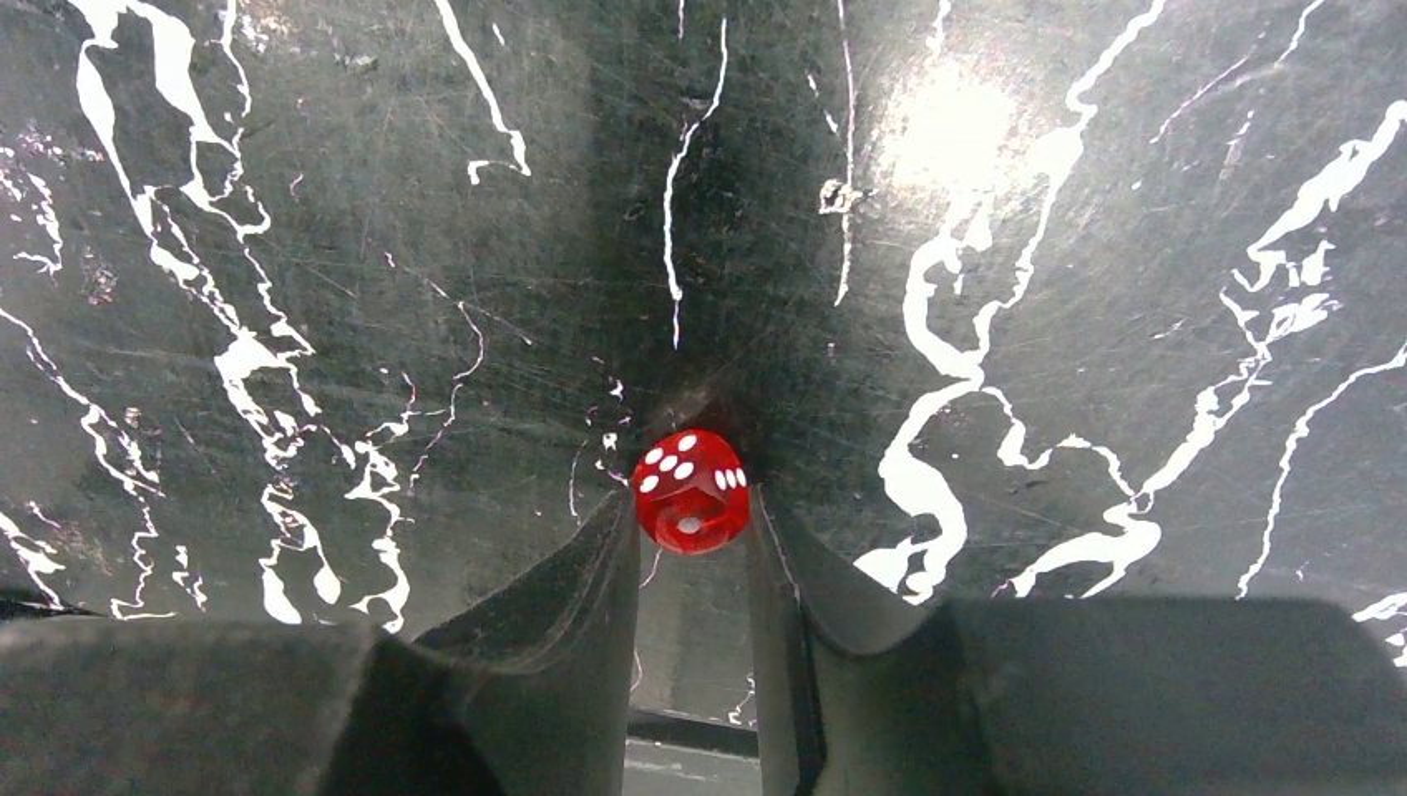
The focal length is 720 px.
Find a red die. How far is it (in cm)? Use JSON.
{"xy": [691, 490], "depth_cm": 13.4}
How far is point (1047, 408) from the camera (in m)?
0.134
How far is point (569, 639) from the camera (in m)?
0.070
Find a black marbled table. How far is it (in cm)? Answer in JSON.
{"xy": [1079, 249], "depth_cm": 11.4}
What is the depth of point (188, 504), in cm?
17.0
